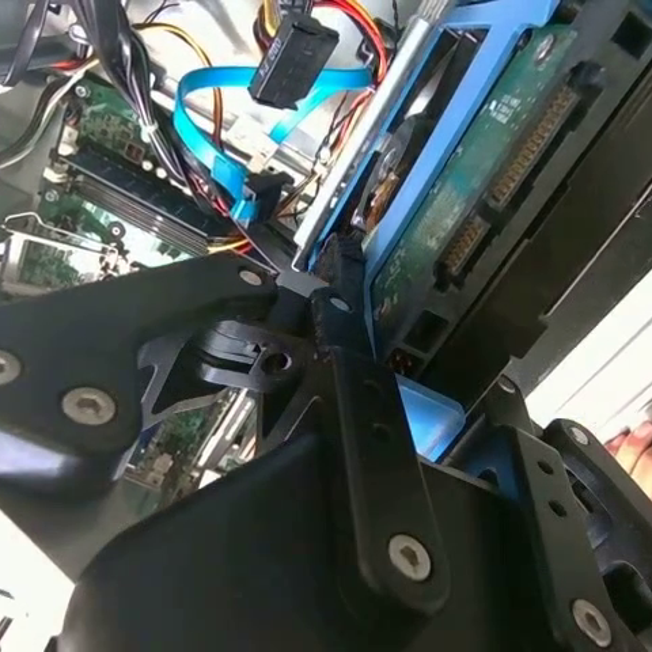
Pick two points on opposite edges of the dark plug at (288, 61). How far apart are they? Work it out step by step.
Real size ≈ 1.5 cm
Endpoints: (267, 50), (317, 77)
Apparent size = √((317 − 267)² + (77 − 50)²) = 57 px
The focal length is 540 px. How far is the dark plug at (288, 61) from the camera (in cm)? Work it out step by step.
Depth = focal length × real size ÷ apparent size = 540 × 1.5 ÷ 57 = 14.2 cm
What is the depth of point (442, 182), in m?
0.12
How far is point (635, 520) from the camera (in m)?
0.10
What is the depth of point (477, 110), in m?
0.12
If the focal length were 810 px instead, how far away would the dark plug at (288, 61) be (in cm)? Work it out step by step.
Depth = focal length × real size ÷ apparent size = 810 × 1.5 ÷ 57 = 21.3 cm
